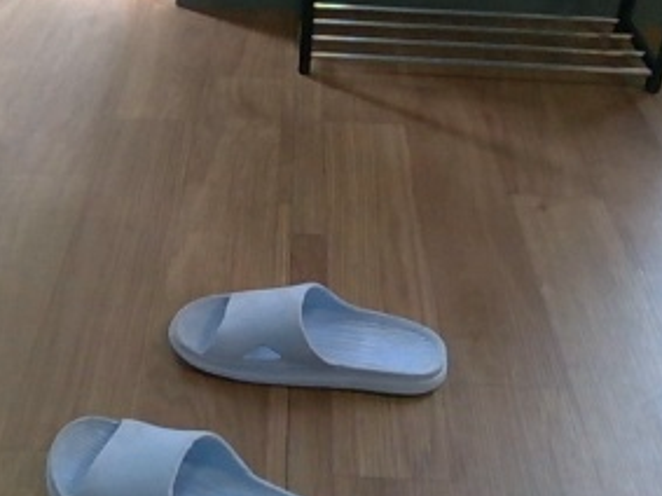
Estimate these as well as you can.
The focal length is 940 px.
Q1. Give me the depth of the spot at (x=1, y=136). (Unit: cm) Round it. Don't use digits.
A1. one hundred eleven centimetres

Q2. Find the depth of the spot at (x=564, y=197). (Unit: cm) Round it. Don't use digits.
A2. one hundred seven centimetres

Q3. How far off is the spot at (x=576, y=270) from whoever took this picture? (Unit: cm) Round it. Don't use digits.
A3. ninety-six centimetres

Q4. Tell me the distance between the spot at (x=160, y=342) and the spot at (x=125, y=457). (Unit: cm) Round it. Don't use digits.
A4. eighteen centimetres

